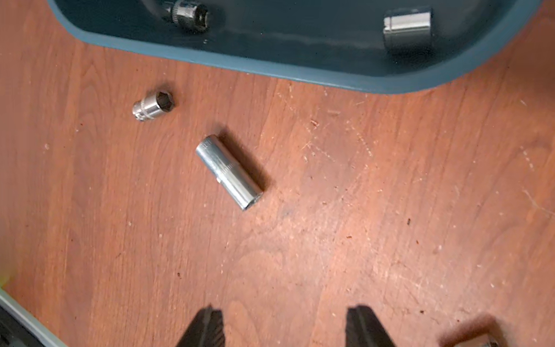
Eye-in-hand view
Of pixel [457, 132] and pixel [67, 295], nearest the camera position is pixel [457, 132].
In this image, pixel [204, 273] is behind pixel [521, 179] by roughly 10.5 cm.
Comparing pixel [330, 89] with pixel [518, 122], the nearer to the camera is pixel [518, 122].
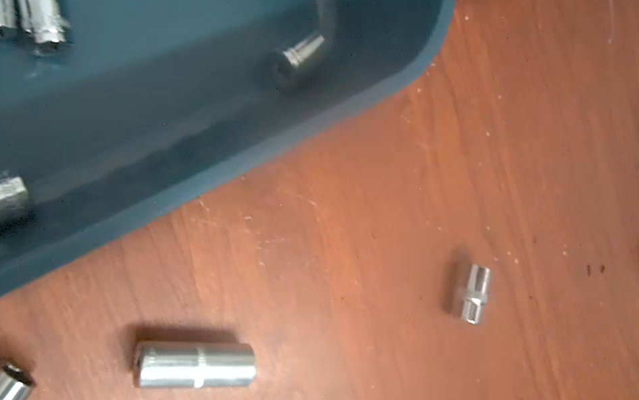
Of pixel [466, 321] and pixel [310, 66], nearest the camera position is pixel [310, 66].
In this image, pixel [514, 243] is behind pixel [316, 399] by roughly 7.3 cm.
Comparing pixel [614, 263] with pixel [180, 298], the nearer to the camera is pixel [180, 298].
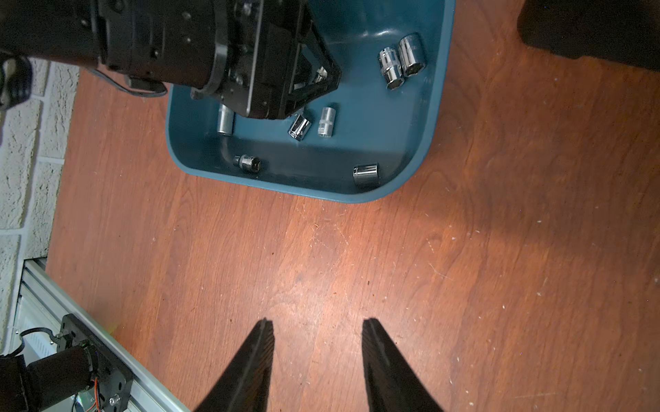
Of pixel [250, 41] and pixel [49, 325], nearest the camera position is pixel [250, 41].
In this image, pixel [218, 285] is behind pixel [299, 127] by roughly 5.1 cm.
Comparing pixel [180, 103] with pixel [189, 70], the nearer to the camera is pixel [189, 70].
